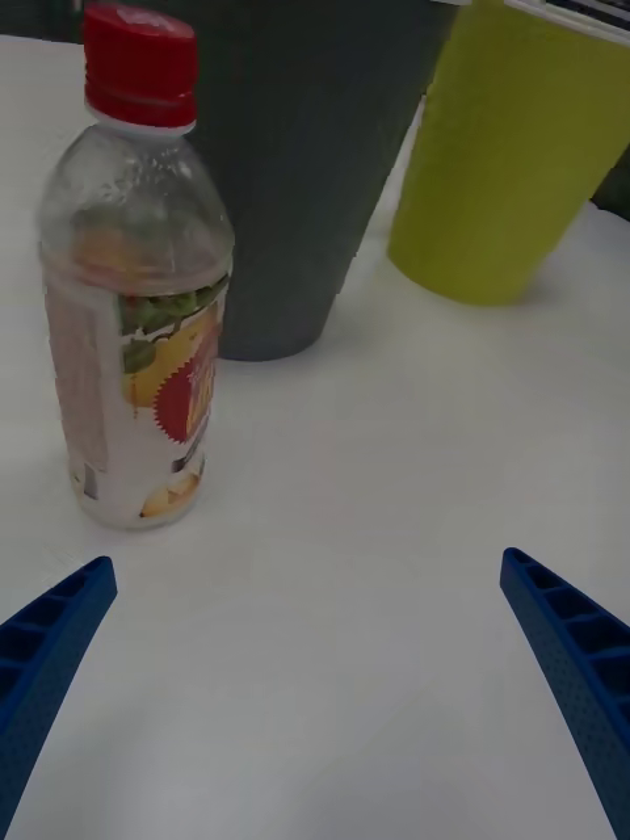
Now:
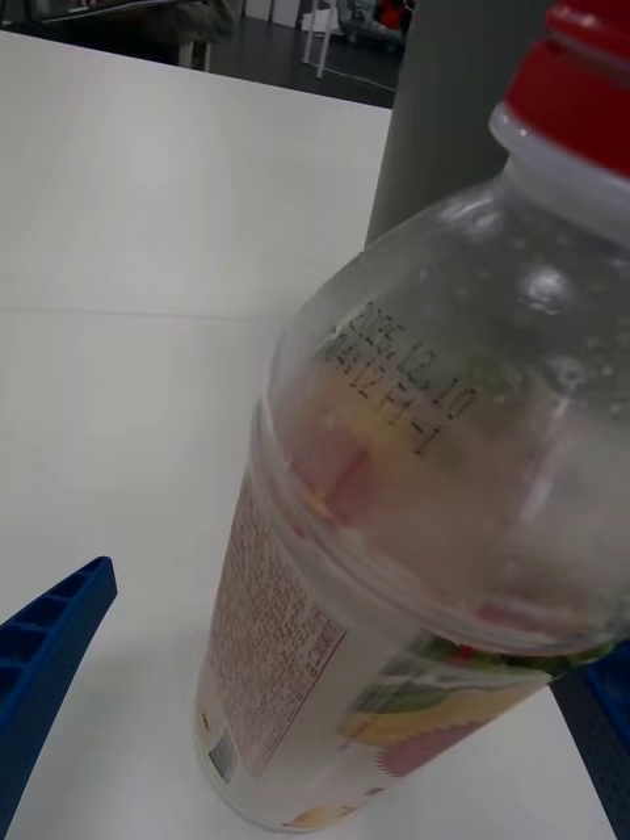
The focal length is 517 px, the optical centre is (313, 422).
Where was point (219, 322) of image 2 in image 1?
[21, 260]
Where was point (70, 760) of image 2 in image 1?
out of view
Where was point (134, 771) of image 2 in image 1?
[37, 528]
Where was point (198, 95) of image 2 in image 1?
out of view
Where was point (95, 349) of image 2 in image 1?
out of view
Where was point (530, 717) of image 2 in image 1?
[289, 452]
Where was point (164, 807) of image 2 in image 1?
[62, 540]
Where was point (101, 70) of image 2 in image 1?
out of view
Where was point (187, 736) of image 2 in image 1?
[67, 506]
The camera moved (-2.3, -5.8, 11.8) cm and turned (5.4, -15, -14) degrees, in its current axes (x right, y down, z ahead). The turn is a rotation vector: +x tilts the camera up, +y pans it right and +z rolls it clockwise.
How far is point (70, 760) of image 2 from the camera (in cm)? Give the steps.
Match in image 1: out of view, so can't triangulate
Estimated depth ≈ 15.9 cm
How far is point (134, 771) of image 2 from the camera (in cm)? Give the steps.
Match in image 1: (37, 528)
Lens distortion: small
Without the rotation = (37, 528) rotated by (-5.4, 15, 14) degrees = (168, 517)
Disparity in y = 517 − 771 = -254 px
Pixels from centre = 517 − 422 = 95 px
Depth = (focal length × move down − pixels from centre × move ahead) ÷ disparity = (517 × (-5.8) − 95 × 11.8) ÷ (-254) = (-2998.6 − 1121) ÷ (-254) = -4119.6 ÷ (-254) = 16.2 cm
